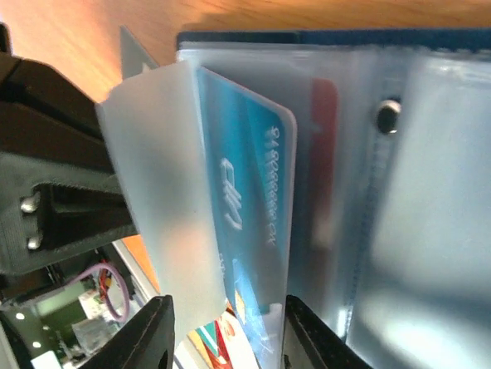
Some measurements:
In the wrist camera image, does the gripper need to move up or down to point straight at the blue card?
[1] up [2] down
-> [1]
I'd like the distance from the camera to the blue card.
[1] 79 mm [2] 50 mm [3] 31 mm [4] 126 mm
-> [1]
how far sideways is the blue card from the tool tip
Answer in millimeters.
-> 5 mm right
